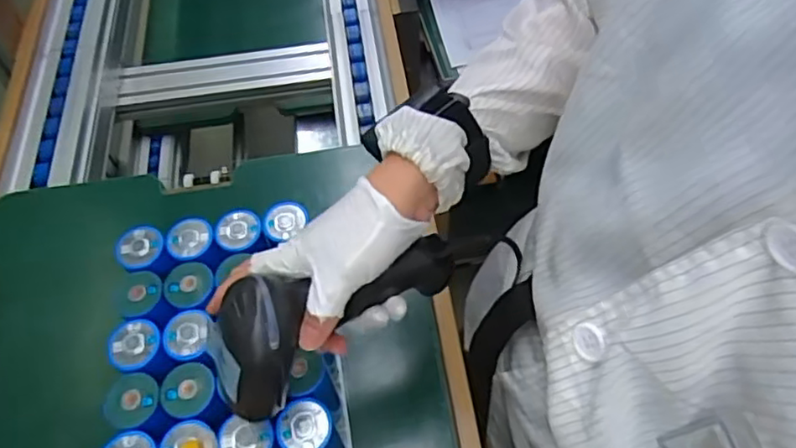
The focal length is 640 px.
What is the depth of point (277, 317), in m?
0.383
